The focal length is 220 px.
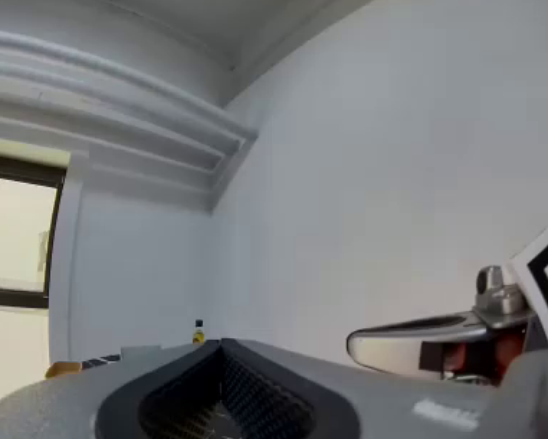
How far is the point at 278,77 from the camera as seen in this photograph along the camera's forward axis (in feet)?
4.584

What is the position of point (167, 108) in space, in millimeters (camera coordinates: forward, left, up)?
(1110, 599, 672)

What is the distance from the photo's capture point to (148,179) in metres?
1.312

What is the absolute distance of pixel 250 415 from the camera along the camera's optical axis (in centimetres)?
7.2

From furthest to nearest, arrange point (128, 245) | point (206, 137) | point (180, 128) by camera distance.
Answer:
1. point (206, 137)
2. point (180, 128)
3. point (128, 245)

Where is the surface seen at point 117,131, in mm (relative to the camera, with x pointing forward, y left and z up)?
(1166, 1017, 617)

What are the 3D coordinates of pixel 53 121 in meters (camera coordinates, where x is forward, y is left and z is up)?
(0.845, 1.286, 0.640)

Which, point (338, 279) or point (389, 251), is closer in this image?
point (389, 251)

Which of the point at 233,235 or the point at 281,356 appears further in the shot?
the point at 233,235

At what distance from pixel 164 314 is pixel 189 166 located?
1.112m

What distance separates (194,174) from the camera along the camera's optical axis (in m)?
1.606

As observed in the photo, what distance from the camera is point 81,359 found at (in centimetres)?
76.7

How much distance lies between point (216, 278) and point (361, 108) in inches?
52.22

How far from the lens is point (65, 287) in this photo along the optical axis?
790 mm

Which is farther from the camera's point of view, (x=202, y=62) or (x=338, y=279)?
(x=202, y=62)

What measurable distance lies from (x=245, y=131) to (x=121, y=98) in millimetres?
773

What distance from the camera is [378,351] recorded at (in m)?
0.128

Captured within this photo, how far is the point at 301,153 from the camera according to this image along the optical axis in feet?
3.814

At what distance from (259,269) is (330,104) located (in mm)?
965

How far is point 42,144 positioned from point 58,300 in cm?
91.2

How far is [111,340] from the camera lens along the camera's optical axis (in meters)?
0.927

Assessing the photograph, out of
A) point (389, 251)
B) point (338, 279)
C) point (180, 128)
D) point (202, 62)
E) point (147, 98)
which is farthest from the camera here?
point (202, 62)

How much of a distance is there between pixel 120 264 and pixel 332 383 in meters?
1.387
